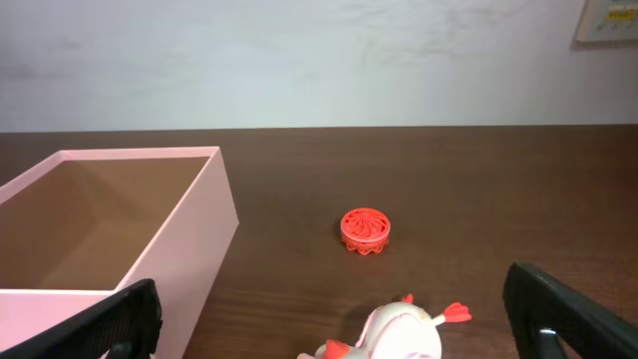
(1) Is the orange spoked wheel a place that the plush toy reaches by moving closer to the camera or farther from the camera?
A) farther B) closer
Solution: A
(2) Is the width of the orange spoked wheel greater than 2.1 centimetres?
A) No B) Yes
Solution: B
(3) On screen, is the plush toy positioned down or up compared with the orange spoked wheel?
A) up B) down
Solution: B
